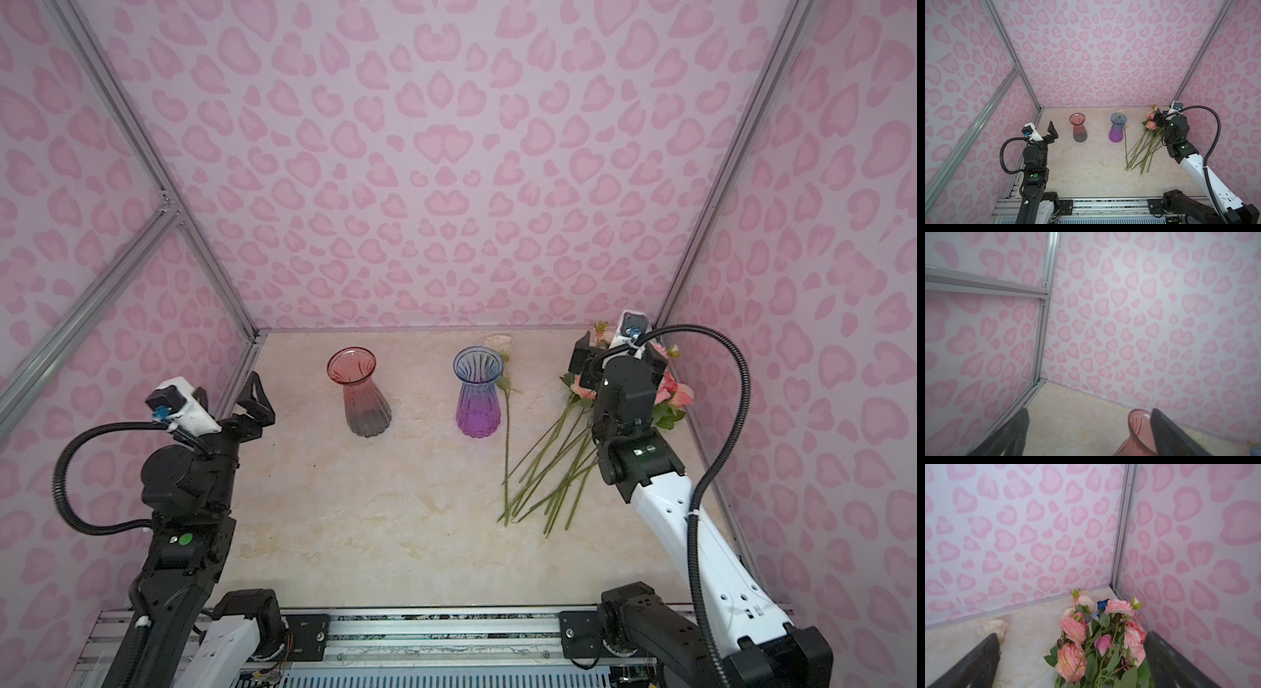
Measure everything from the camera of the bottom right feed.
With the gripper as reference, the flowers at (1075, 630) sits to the right.
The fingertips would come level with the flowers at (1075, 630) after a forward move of 0.188 metres.
